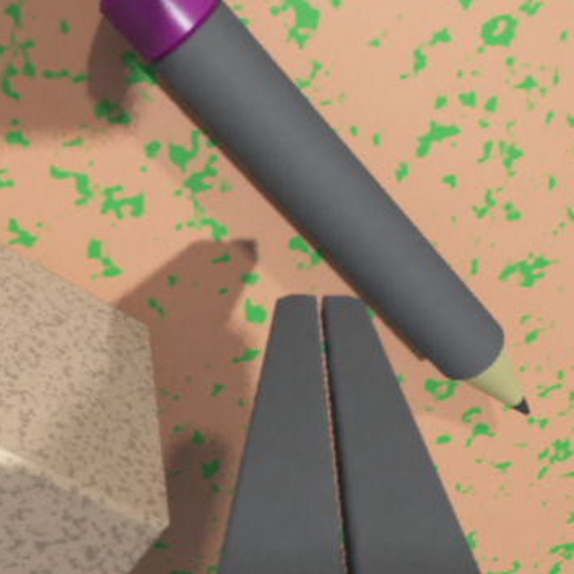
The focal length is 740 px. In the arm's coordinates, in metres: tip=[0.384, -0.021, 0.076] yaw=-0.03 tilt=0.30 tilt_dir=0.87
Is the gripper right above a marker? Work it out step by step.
Marker: at (306, 165)
Where the gripper would land: (264, 210)
Error right in the image ≈ 0.004 m
Error up in the image ≈ 0.013 m
Image right, in the arm's axes = (cos(yaw), sin(yaw)) = (cos(-0.03), sin(-0.03)) = (1.000, -0.030)
Image up, in the arm's axes = (-sin(yaw), cos(yaw)) = (0.030, 1.000)
Move = error right × image right + error up × image up = 0.004 × (1.000, -0.030) + 0.013 × (0.030, 1.000) = (0.004, 0.013) m
New position = tip + move = (0.384, -0.021) + (0.004, 0.013) = (0.388, -0.008) m
Distance to move = √(0.004² + 0.013²) = 0.014 m
Lined up (within 0.02 m)? 0.014 < 0.02, so yes
